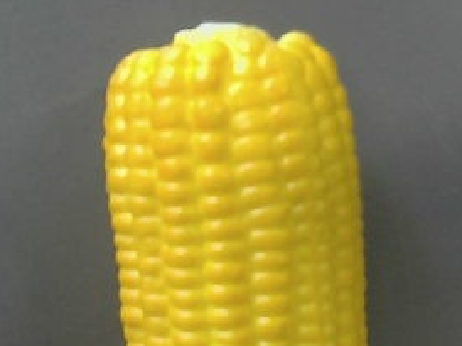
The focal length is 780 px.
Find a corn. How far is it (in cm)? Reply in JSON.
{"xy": [231, 149], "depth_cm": 14.1}
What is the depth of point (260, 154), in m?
0.141
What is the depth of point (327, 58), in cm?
15.5
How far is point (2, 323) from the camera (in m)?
0.187
